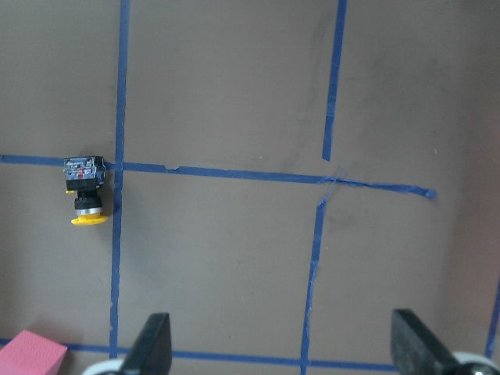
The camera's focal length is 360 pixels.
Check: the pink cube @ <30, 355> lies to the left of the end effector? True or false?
True
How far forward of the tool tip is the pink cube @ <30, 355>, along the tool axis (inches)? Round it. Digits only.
10
